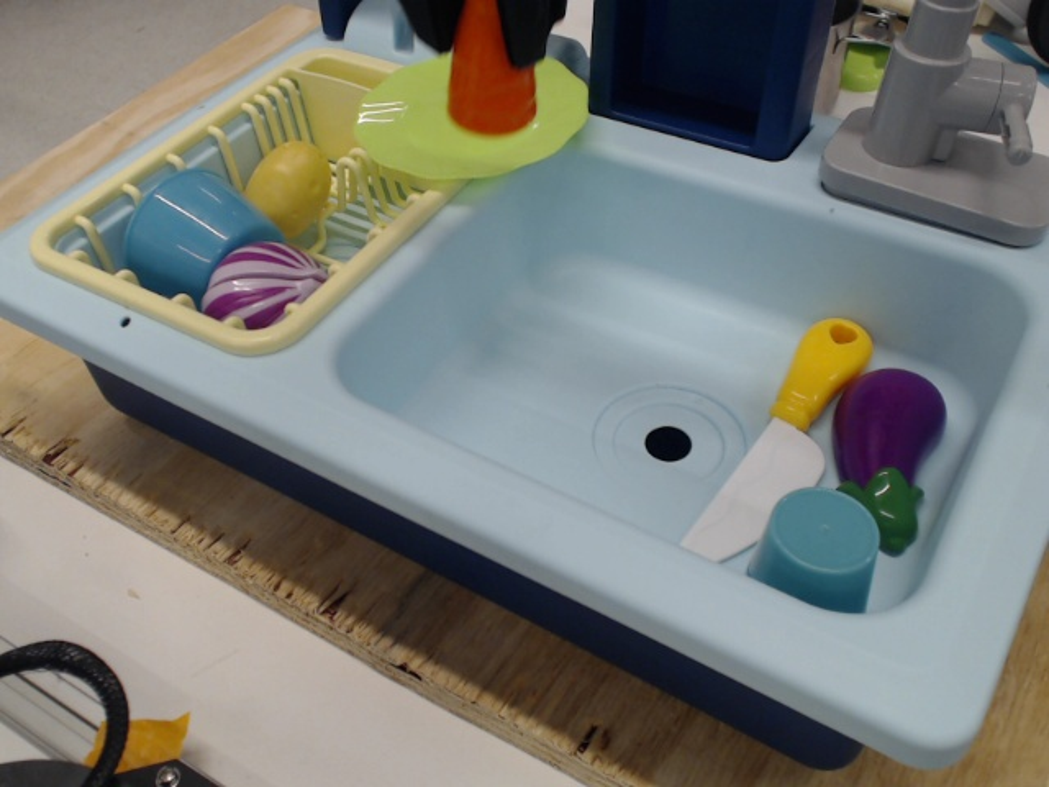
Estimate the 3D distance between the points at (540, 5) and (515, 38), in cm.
1.8
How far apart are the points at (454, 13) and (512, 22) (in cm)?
3.9
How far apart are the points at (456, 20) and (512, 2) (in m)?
0.05
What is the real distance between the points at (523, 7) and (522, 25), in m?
0.008
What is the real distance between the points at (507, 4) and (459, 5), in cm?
4.5
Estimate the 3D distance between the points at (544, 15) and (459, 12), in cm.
5.1
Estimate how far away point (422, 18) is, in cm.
32.3
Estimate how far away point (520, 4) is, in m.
0.30
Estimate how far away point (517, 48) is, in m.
0.32
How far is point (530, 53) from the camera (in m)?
0.32
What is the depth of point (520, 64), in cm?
32.7
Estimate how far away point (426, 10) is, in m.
0.32
